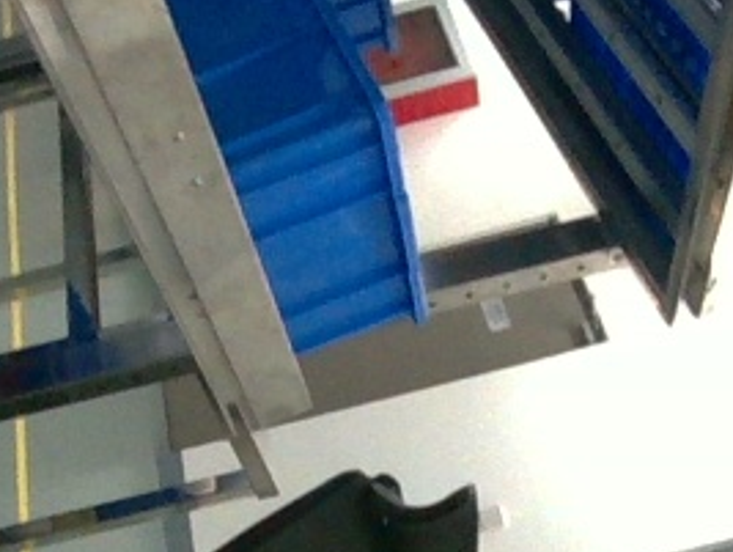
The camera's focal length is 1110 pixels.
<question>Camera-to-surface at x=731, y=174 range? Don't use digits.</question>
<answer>four feet</answer>
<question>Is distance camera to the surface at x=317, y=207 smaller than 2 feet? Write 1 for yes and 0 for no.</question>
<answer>0</answer>
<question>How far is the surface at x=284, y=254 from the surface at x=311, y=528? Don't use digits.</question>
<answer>two feet</answer>
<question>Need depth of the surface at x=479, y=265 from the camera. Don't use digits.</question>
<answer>five feet</answer>
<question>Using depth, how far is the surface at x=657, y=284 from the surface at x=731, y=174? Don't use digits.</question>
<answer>one foot</answer>
